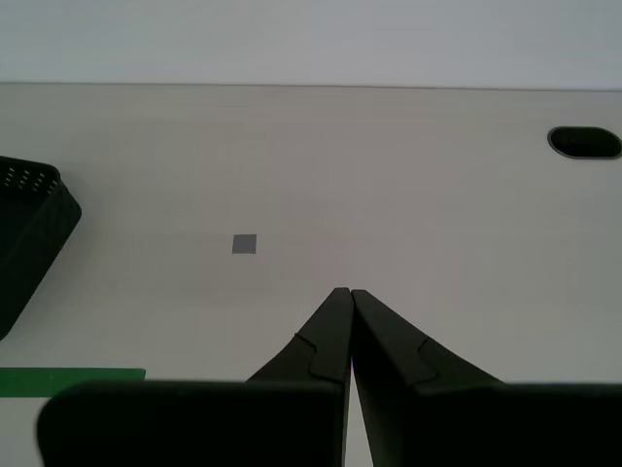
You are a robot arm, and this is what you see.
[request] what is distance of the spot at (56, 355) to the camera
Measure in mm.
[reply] 351
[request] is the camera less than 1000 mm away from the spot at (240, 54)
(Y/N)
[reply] Y
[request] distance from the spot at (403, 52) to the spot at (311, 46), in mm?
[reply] 128
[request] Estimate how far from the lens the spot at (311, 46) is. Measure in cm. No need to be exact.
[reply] 51
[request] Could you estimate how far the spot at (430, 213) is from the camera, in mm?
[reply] 444
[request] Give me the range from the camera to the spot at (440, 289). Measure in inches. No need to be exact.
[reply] 16
